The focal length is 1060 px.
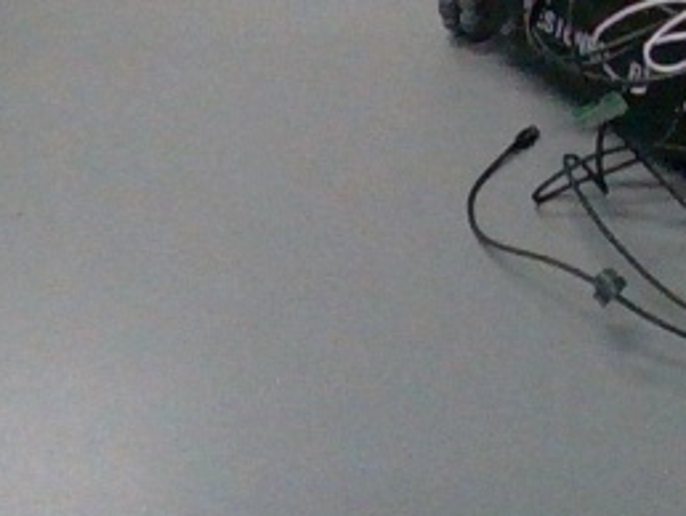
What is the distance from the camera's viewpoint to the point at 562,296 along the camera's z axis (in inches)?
35.19

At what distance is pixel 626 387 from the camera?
0.820 meters

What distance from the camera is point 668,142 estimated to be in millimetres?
1003

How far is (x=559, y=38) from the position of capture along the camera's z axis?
104.8cm

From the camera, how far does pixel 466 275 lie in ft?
2.993
